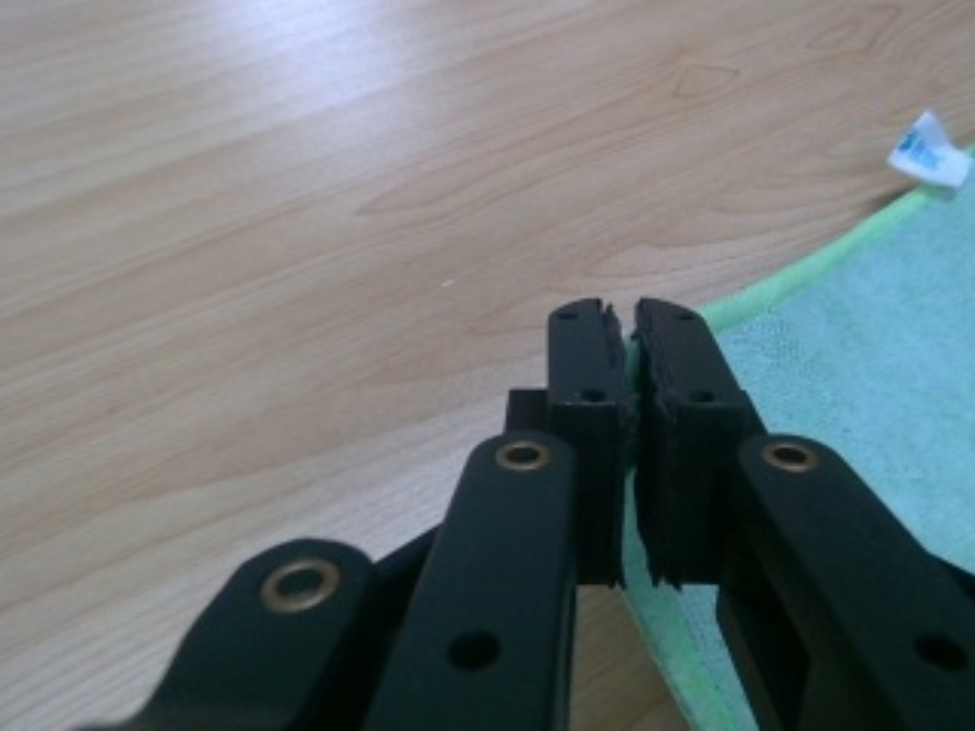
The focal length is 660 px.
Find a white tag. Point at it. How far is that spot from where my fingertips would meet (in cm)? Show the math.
Where the fingertips would meet: pixel (635, 403), depth ≈ 11.2 cm
White tag: pixel (927, 159), depth ≈ 23.8 cm
Ahead = object depth - fingertip depth = 23.8 - 11.2 = 12.6 cm
Right of the fingertips ≈ 11.8 cm
Down from the fingertips ≈ -8.1 cm
Straight-line distance = sqrt(ahead^2 + right^2 + down^2) = sqrt(12.6^2 + 11.8^2 + (-8.1)^2) = 19.1 cm
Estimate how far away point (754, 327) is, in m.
0.197
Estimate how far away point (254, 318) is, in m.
0.182
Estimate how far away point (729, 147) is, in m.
0.234
